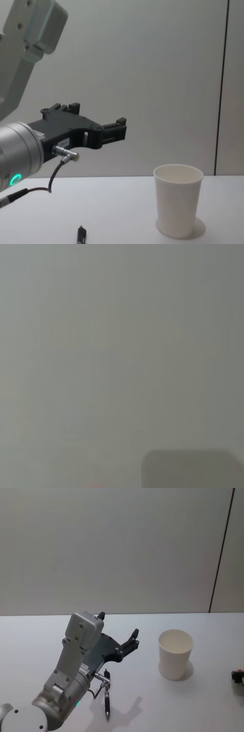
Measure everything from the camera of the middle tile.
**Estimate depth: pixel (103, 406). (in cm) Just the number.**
20.6

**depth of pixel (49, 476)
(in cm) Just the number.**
19.0

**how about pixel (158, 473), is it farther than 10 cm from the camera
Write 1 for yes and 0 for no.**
1

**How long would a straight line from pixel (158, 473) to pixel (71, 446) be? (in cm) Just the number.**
4.7

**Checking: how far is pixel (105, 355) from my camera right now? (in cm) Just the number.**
21.7

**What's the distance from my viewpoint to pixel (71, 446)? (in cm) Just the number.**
19.6

